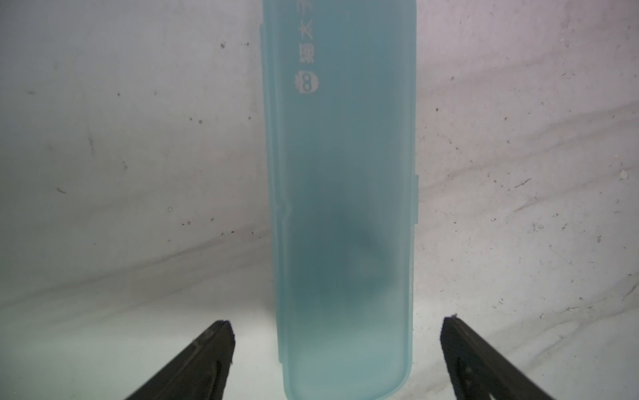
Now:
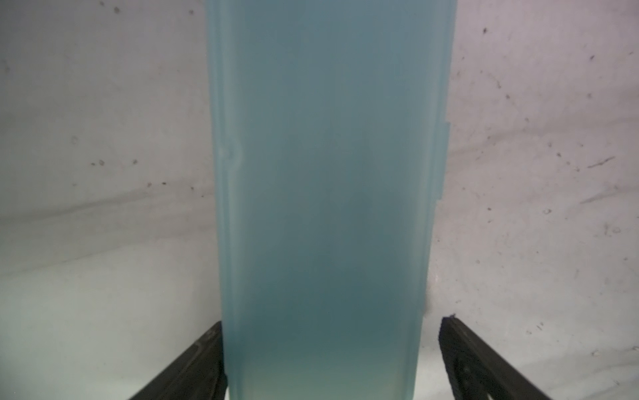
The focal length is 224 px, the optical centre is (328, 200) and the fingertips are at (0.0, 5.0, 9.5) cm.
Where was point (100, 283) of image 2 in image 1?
[187, 309]
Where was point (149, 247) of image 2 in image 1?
[222, 278]
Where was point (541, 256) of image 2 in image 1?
[494, 251]
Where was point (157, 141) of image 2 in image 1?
[227, 203]
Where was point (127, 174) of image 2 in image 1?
[207, 228]
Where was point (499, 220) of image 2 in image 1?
[462, 229]
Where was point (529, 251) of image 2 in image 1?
[485, 248]
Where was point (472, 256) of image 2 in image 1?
[447, 256]
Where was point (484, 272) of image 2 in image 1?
[457, 267]
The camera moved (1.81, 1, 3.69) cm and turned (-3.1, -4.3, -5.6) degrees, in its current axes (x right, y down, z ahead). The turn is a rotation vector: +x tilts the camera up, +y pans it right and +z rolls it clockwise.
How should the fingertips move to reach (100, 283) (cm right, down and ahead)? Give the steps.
In image 1: (187, 309)
Lens distortion: small
Without the rotation = (187, 309) rotated by (3.1, 4.3, 5.6) degrees = (204, 278)
Parallax in x = 204 - 100 = 104 px
Pixels from centre = 204 - 328 = -124 px
Depth = (focal length * move right - pixels from centre * move ahead) / parallax = (224 * 1.81 - (-124) * 3.69) / 104 = (405.44 - (-457.56)) / 104 = 863 / 104 = 8.3 cm
Right of the camera ≈ -8.5 cm
Down from the camera ≈ 2.9 cm
Offset = (right, down, depth) - fingertips = (-8.5, 2.9, 8.3) - (0.0, 5.0, 9.5) = (-8.5, -2.1, -1.2) cm
Between the fingers? no
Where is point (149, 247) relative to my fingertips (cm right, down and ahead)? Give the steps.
In image 1: (222, 278)
Lens distortion: small
Without the rotation = (222, 278) rotated by (3.1, 4.3, 5.6) degrees = (237, 253)
Parallax in x = 237 - 149 = 88 px
Pixels from centre = 237 - 328 = -91 px
Depth = (focal length * move right - pixels from centre * move ahead) / parallax = (224 * 1.81 - (-91) * 3.69) / 88 = (405.44 - (-335.79)) / 88 = 741.23 / 88 = 8.4 cm
Right of the camera = (x - centre x) * depth / focal length = (149 - 328) * 8.4 / 224 = -6.7 cm
Down from the camera = (y - centre y) * depth / focal length = (247 - 200) * 8.4 / 224 = 1.8 cm
Offset = (right, down, depth) - fingertips = (-6.7, 1.8, 8.4) - (0.0, 5.0, 9.5) = (-6.7, -3.2, -1.1) cm
Between the fingers? no
